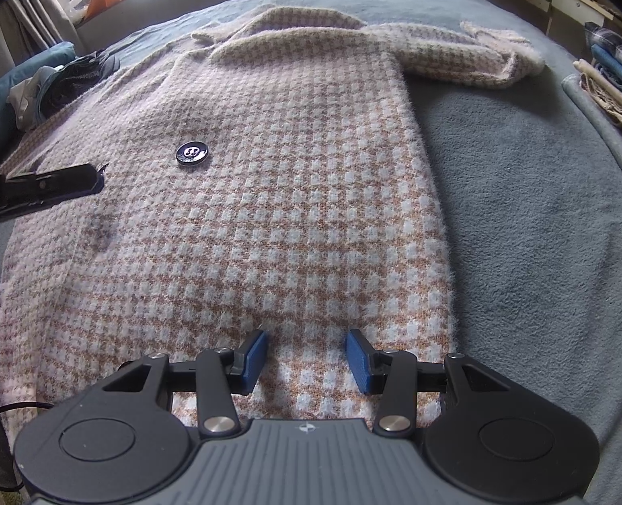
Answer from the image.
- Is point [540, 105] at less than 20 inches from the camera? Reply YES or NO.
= YES
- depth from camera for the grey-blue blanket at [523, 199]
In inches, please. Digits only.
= 7.1
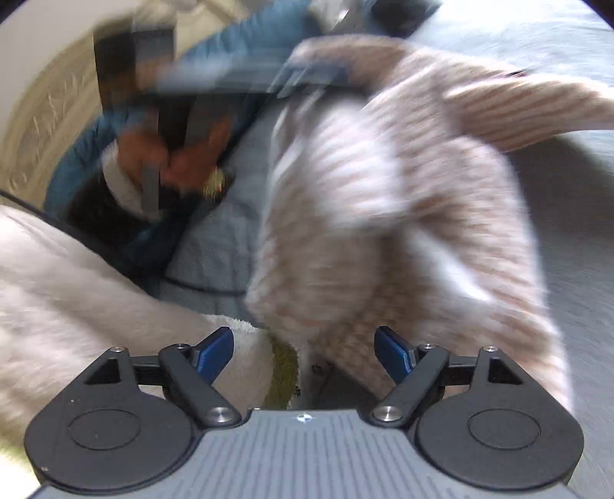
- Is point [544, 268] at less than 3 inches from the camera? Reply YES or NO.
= NO
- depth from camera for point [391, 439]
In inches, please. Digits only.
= 2.0
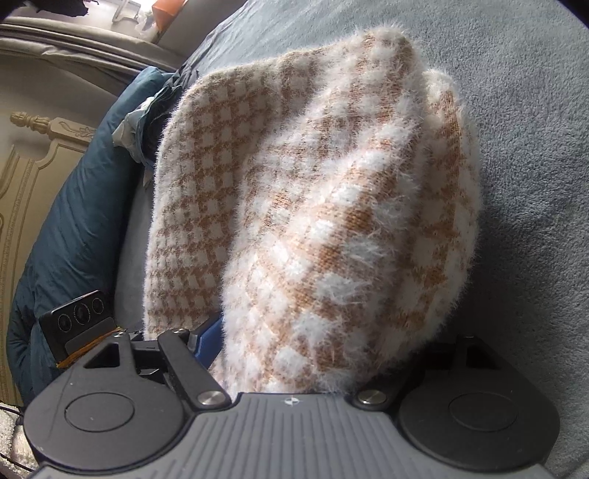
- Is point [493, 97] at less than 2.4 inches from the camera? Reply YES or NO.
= NO
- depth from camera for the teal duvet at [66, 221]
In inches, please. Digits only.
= 25.6
